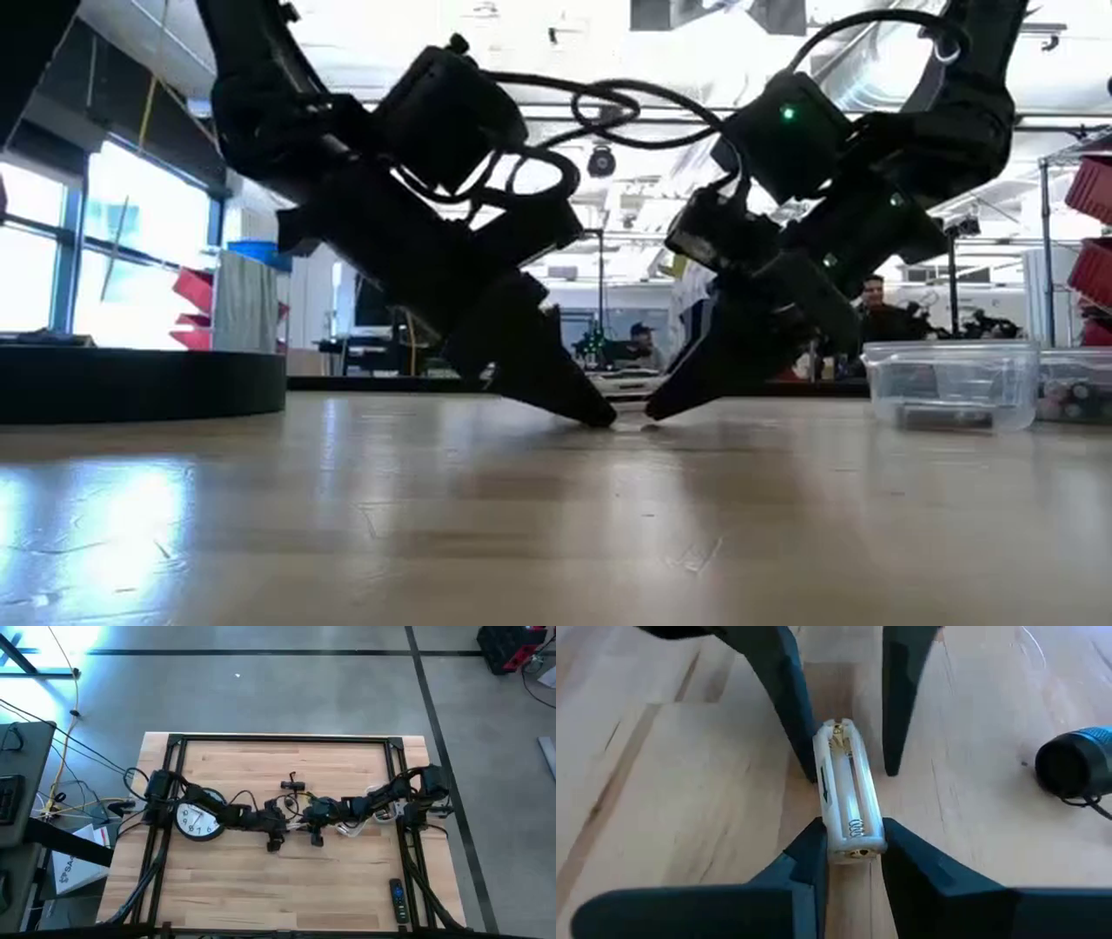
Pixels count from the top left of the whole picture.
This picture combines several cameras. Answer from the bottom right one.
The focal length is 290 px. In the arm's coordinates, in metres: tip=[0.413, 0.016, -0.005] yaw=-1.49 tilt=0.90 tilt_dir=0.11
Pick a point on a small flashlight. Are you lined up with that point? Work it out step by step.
Small flashlight: at (1077, 760)
Where the gripper would land if lowered straight down: (860, 831)
Gap right in the image ~ 0.081 m
Gap up in the image ~ 0.022 m
Image right, in the arm's axes = (cos(yaw), sin(yaw)) = (cos(-1.49), sin(-1.49)) = (0.081, -0.997)
Image up, in the arm's axes = (-sin(yaw), cos(yaw)) = (0.997, 0.081)
Move = gap right * image right + gap up * image up = 0.081 * (0.081, -0.997) + 0.022 * (0.997, 0.081) = (0.028, -0.079) m
New position = tip + move = (0.413, 0.016) + (0.028, -0.079) = (0.441, -0.063) m
Distance to move = sqrt(0.028**2 + (-0.079)**2) = 0.084 m
Lined up (within 0.02 m)? 0.084 >= 0.02, so no
